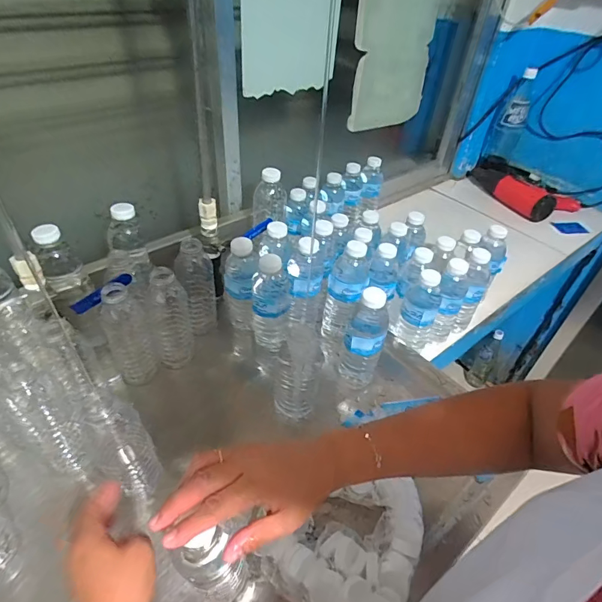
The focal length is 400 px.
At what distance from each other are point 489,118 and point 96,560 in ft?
4.199

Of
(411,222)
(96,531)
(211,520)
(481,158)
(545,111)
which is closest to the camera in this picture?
(211,520)

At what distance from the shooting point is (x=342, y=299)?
24.91 inches

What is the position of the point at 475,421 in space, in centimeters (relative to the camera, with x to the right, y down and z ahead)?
(16.2, 11.3, 37.4)

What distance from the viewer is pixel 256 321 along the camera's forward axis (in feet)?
2.132

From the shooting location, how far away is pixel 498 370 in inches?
63.76

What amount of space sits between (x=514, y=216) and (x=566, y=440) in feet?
3.030

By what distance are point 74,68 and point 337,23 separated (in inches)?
19.29

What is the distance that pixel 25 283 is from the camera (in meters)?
0.496

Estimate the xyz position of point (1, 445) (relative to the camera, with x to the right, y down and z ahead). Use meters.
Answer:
(-0.400, 0.192, 0.536)

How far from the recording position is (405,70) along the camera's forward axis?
86.4cm

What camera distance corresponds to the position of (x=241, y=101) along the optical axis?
0.675 m

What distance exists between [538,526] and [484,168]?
1.182 m

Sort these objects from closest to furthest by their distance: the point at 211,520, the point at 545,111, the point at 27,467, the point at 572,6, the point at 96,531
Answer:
1. the point at 211,520
2. the point at 96,531
3. the point at 27,467
4. the point at 572,6
5. the point at 545,111

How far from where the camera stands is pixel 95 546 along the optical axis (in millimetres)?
325

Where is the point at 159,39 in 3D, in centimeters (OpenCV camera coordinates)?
(-27.6, -51.1, 78.5)

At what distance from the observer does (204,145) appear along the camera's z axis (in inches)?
27.78

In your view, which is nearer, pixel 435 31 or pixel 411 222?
pixel 411 222

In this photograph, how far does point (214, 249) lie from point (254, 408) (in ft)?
0.898

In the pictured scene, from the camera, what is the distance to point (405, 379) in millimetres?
633

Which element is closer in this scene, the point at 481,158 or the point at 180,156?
the point at 180,156

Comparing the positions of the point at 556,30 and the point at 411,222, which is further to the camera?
the point at 556,30

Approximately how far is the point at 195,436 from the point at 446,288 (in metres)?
0.470
